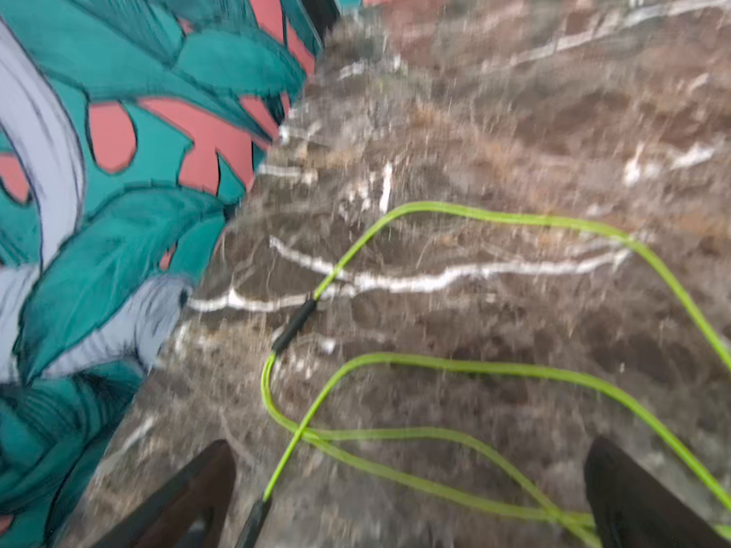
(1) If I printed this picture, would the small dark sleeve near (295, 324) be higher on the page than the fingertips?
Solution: yes
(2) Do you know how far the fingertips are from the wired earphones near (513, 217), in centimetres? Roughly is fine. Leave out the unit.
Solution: 15
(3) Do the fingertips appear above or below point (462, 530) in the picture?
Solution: above
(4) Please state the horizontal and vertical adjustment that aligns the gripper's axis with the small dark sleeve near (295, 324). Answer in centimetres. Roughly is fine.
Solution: left by 7, down by 5
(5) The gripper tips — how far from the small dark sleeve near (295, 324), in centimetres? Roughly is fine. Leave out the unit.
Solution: 14
